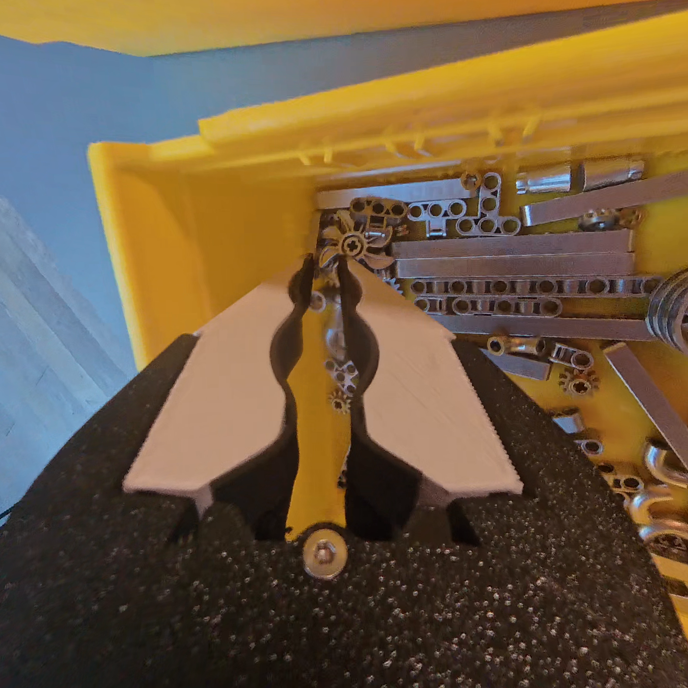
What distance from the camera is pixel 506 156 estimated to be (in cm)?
12.1

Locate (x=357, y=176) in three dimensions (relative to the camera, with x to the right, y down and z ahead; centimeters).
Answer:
(0.6, -7.2, 15.9)

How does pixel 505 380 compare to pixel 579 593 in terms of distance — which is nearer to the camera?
pixel 579 593

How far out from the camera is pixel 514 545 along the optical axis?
61 millimetres

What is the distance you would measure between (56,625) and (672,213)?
184 mm

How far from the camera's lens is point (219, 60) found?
6.58 inches

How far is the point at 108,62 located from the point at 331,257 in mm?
161

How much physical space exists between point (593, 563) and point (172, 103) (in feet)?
0.76

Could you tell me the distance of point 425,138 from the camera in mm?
87

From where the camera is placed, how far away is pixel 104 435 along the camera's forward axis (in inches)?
2.86

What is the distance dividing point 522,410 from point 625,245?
0.10m

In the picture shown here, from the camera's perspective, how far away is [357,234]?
0.539 ft

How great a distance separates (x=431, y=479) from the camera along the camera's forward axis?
68mm

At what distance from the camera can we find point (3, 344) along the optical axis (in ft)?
5.34

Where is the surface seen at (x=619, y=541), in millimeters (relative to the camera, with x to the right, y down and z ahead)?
(40, 28, 62)

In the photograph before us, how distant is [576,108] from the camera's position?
0.07 metres

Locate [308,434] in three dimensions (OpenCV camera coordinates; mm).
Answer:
(-18, 42, 198)

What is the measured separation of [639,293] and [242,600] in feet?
0.50

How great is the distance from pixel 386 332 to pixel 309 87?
126 mm
